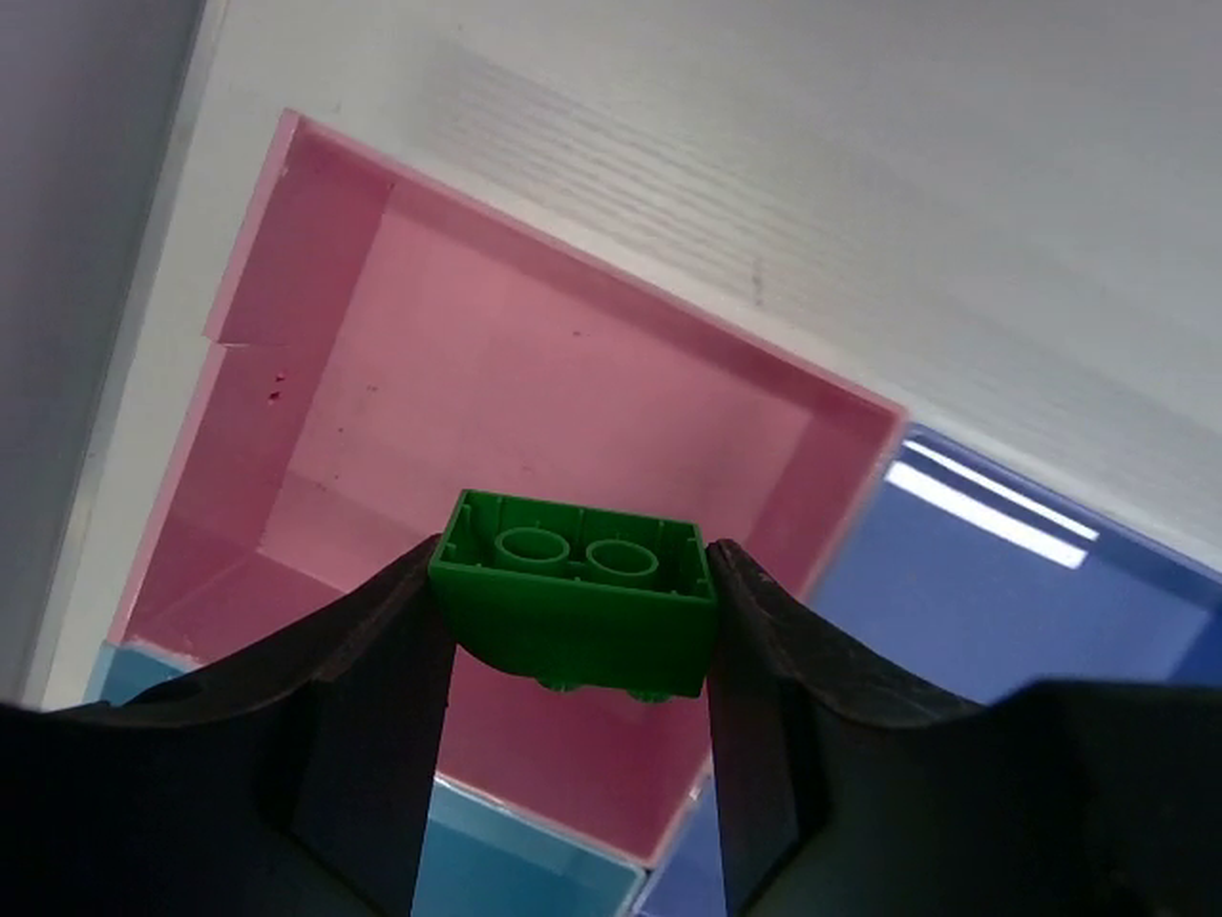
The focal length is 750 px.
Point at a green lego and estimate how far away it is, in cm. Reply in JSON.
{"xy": [573, 589], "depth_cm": 11.9}
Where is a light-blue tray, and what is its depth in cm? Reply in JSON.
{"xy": [516, 860], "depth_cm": 29.5}
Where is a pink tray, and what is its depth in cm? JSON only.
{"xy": [478, 383], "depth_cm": 25.8}
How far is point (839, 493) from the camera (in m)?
0.195
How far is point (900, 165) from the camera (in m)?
0.242
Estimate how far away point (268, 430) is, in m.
0.237
